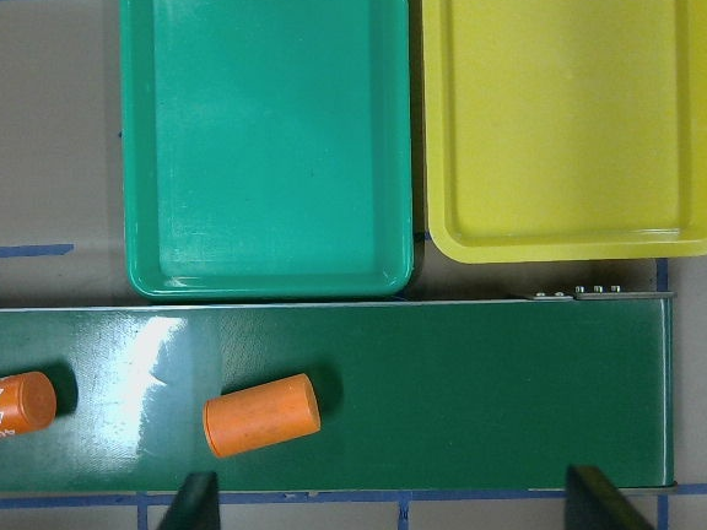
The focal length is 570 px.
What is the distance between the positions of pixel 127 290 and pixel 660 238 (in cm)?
48.1

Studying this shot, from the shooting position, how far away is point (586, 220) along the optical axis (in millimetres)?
517

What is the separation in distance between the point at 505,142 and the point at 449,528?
35.5cm

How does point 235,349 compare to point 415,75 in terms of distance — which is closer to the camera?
point 235,349

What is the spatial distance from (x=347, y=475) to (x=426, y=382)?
0.323 ft

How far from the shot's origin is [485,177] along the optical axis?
0.52 m

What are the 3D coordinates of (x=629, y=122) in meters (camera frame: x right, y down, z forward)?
(0.246, -0.128, 0.514)

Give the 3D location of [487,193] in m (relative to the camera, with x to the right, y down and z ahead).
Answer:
(0.121, -0.065, 0.518)

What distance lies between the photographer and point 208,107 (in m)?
0.52

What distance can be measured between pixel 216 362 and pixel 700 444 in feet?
1.44

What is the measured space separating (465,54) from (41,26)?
390mm

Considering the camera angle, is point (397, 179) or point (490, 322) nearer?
point (490, 322)

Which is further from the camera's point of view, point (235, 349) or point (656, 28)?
point (656, 28)

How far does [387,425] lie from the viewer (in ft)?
1.49

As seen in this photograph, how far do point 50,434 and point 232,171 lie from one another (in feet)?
0.89

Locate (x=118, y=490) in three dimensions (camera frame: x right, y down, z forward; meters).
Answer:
(-0.191, 0.183, 0.458)

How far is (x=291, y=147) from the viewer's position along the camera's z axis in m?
0.52

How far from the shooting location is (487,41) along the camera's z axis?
515 millimetres

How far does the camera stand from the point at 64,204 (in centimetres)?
52.7

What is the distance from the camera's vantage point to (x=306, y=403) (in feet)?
1.42

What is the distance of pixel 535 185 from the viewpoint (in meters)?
0.52
